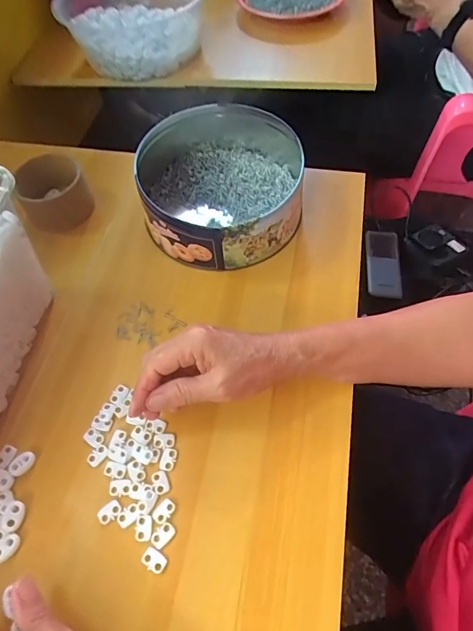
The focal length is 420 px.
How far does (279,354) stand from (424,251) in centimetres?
41.6

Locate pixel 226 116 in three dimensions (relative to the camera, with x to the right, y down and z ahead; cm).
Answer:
(-1.2, -24.3, 50.8)

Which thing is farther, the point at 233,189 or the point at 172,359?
the point at 233,189

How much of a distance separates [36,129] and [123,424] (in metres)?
1.003

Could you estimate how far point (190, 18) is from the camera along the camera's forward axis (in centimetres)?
69.4

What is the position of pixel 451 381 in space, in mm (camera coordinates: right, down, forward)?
(194, 59, 375)

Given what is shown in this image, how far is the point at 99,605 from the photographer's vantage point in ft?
1.015

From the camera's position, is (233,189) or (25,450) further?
(233,189)

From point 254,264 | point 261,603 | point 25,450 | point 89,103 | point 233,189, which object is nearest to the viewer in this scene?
point 261,603

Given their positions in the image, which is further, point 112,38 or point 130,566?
point 112,38

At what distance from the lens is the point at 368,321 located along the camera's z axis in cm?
37.2

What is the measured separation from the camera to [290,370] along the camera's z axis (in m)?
0.356

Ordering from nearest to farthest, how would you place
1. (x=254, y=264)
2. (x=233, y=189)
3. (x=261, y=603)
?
(x=261, y=603) → (x=254, y=264) → (x=233, y=189)

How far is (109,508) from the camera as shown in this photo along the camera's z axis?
342 mm

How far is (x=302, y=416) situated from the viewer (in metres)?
0.366

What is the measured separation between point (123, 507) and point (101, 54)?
2.104ft

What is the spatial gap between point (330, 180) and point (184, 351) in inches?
12.78

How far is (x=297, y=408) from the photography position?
0.367 m

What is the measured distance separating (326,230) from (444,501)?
1.078 feet

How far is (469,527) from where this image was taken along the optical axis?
357 millimetres

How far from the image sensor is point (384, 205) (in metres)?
0.792

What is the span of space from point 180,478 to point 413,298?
0.451 meters

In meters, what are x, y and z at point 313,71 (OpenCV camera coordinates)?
(0.161, -0.508, 0.867)
